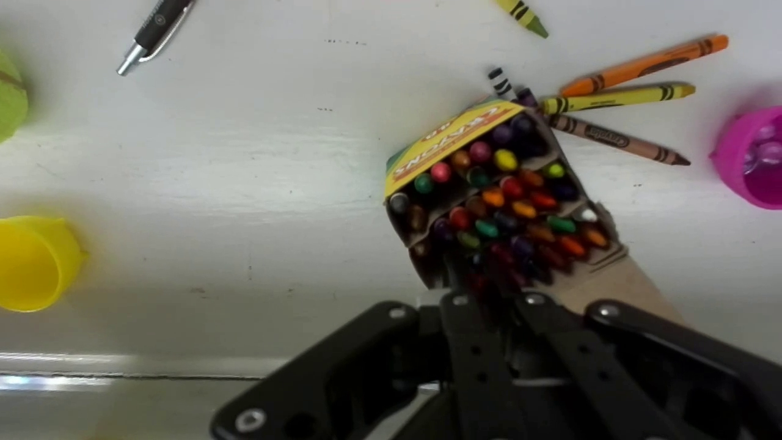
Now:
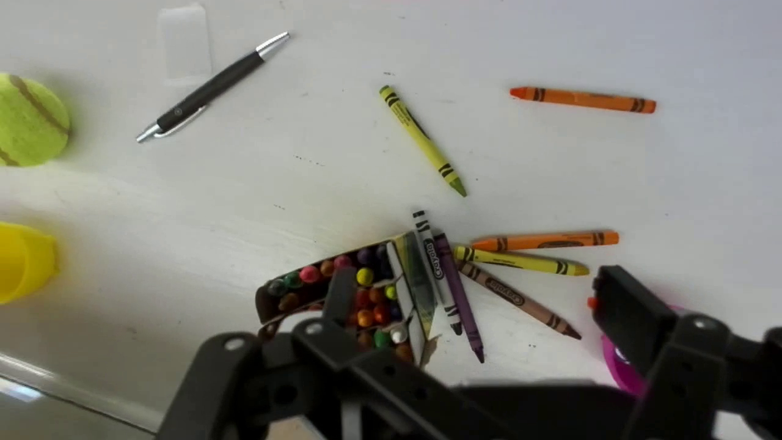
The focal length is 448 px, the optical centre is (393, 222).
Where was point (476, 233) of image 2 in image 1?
[563, 78]
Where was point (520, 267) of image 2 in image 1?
[620, 104]
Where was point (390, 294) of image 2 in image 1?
[556, 173]
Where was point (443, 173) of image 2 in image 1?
[517, 15]
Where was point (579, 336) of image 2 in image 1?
[688, 162]
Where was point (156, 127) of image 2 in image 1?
[138, 48]
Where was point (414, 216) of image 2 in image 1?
[491, 78]
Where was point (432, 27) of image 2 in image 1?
out of view
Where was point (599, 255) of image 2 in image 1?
[706, 66]
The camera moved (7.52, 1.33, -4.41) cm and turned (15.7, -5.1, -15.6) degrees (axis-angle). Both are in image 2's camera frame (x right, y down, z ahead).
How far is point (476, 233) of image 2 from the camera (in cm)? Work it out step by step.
Same point in image 1: (563, 78)
Lens distortion: small
Without the rotation = (563, 78) rotated by (-15.7, 5.1, 15.6) degrees = (620, 257)
Disparity in x = 620 - 476 = 144 px
Pixels from centre = 620 - 393 = 227 px
Depth = (focal length · move right - pixels from centre · move ahead) / disparity = (448 · 7.52 - 227 · (-4.41)) / 144 = (3368.96 - (-1001.07)) / 144 = 4370.03 / 144 = 30.3 cm
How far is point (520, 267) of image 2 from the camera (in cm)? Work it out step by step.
Same point in image 1: (620, 104)
Lens distortion: small
Without the rotation = (620, 104) rotated by (-15.7, 5.1, 15.6) degrees = (676, 298)
Disparity in x = 676 - 520 = 156 px
Pixels from centre = 676 - 393 = 283 px
Depth = (focal length · move right - pixels from centre · move ahead) / disparity = (448 · 7.52 - 283 · (-4.41)) / 156 = (3368.96 - (-1248.03)) / 156 = 4616.99 / 156 = 29.6 cm
